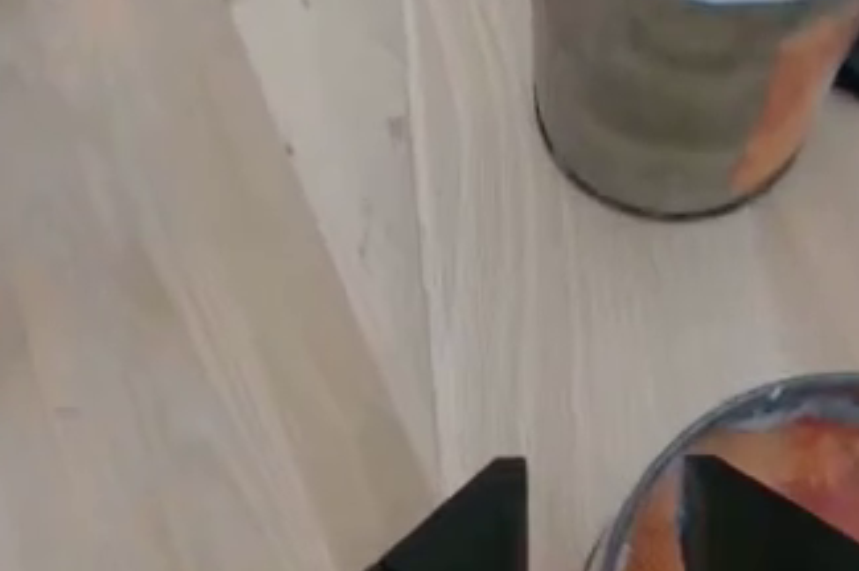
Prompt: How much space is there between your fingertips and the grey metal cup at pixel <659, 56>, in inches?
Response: around 3.7 in

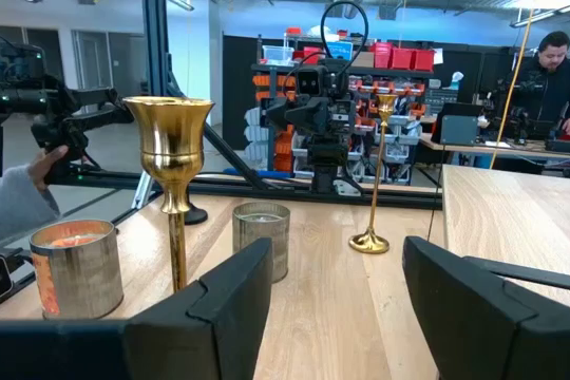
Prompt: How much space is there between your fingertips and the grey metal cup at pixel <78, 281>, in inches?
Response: around 13.5 in

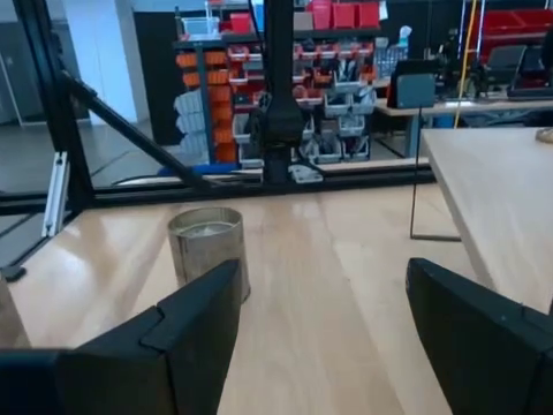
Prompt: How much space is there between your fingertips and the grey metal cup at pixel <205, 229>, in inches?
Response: around 11.3 in

